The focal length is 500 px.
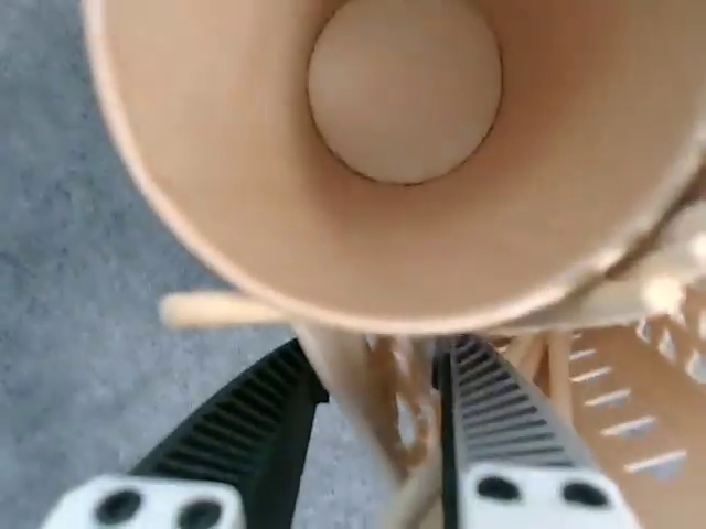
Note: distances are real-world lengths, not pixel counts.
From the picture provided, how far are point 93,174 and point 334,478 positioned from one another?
0.182 m

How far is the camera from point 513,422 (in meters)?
0.090

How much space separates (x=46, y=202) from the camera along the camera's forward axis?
0.733ft

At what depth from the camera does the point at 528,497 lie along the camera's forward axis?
72mm

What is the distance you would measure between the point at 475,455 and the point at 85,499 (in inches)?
2.35

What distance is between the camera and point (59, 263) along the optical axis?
0.230m

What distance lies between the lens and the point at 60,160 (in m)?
0.219

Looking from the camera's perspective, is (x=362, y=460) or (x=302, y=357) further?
(x=362, y=460)

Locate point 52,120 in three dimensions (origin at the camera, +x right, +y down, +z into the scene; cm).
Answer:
(-12.9, -6.1, 21.6)

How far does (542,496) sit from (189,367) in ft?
0.648

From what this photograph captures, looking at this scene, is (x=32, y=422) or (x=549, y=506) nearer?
(x=549, y=506)

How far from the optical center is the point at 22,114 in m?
0.216

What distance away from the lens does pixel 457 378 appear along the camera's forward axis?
0.104m

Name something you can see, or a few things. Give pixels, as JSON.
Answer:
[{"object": "cup", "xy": [403, 132]}]

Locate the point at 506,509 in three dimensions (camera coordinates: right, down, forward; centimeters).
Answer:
(2.2, 3.4, 6.9)

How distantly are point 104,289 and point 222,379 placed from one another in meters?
0.069

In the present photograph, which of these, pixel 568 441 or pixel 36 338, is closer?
pixel 568 441

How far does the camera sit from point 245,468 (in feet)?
0.276
